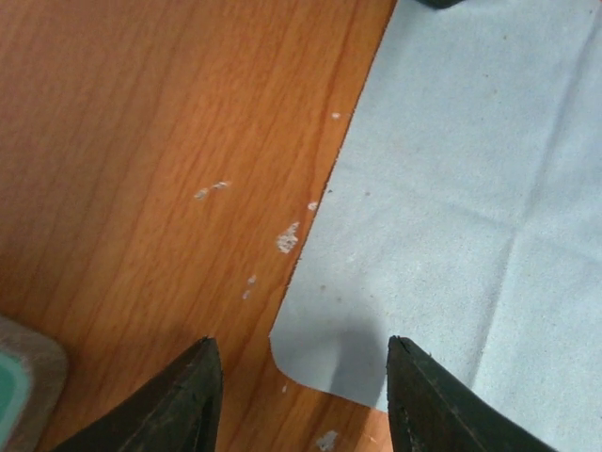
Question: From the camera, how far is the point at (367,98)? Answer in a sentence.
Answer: Along the camera's viewing axis, the point at (367,98) is 4.2 inches out.

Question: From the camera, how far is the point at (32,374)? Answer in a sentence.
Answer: Along the camera's viewing axis, the point at (32,374) is 3.2 inches out.

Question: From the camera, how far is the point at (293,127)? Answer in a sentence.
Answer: Along the camera's viewing axis, the point at (293,127) is 4.1 inches out.

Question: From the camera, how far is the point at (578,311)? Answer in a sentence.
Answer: Along the camera's viewing axis, the point at (578,311) is 4.1 inches out.

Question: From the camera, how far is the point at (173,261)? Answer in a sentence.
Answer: Along the camera's viewing axis, the point at (173,261) is 4.0 inches out.

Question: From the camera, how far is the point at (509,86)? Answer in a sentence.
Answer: Along the camera's viewing axis, the point at (509,86) is 4.3 inches out.

